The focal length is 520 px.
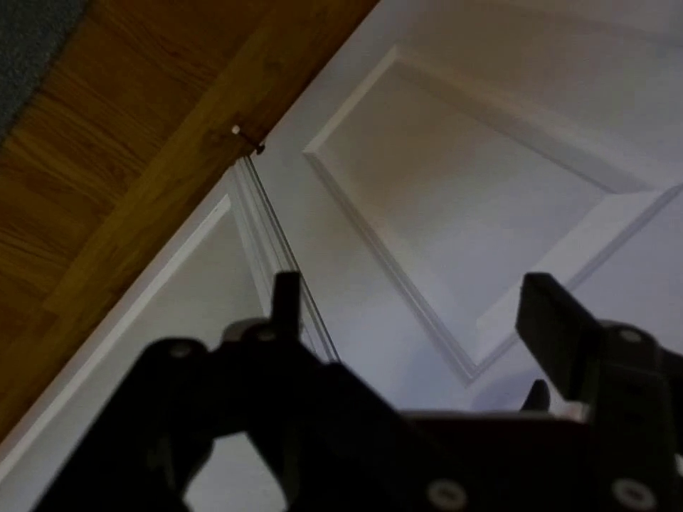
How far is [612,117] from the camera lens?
1.727 ft

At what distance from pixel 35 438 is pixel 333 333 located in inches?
39.93

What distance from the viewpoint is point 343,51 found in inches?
44.17

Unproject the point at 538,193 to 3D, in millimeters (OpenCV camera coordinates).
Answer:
(200, -63, 541)

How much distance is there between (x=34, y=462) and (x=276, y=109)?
3.215 ft

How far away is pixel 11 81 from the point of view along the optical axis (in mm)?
972

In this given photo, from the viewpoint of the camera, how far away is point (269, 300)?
2.487 ft

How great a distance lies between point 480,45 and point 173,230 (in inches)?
31.74

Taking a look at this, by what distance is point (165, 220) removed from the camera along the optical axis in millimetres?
1221

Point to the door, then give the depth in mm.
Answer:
(465, 206), 607 mm

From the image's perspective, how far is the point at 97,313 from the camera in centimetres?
129.1

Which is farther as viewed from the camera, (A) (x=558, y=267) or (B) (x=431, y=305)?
(B) (x=431, y=305)

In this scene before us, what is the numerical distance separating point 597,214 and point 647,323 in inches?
4.73

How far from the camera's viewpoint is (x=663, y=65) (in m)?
0.517

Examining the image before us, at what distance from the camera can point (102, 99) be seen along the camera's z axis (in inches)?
41.06

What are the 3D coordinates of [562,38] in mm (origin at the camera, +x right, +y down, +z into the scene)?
(267, -264, 646)

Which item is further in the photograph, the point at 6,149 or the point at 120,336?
the point at 120,336

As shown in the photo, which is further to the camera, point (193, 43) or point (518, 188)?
point (193, 43)
